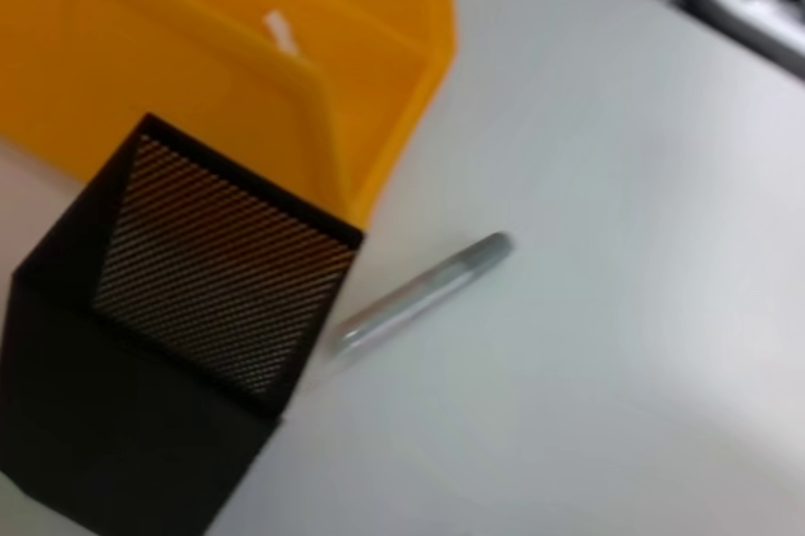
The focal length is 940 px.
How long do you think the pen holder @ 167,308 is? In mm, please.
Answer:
122
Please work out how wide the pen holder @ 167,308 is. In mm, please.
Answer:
71
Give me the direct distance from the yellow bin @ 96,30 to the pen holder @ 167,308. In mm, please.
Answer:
94
